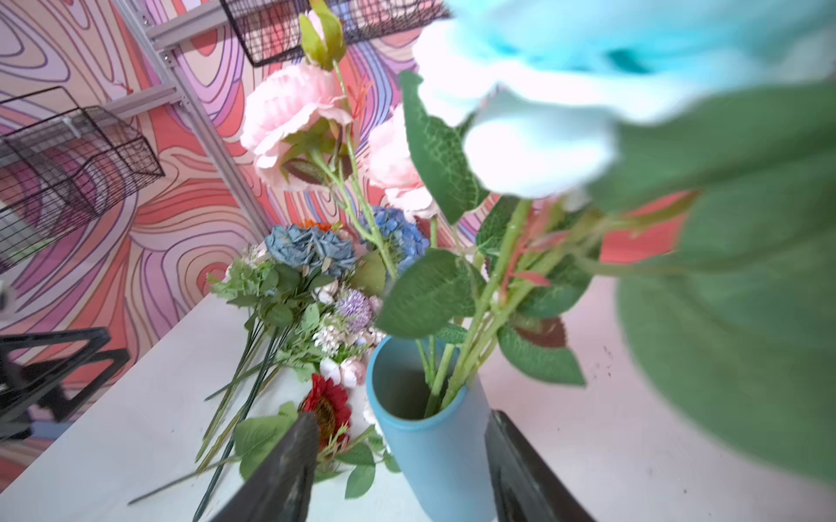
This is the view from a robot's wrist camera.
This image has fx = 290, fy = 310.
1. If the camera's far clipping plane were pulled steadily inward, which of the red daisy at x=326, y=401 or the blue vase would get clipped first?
The red daisy.
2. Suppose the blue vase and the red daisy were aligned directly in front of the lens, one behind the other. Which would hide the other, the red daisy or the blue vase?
The blue vase.
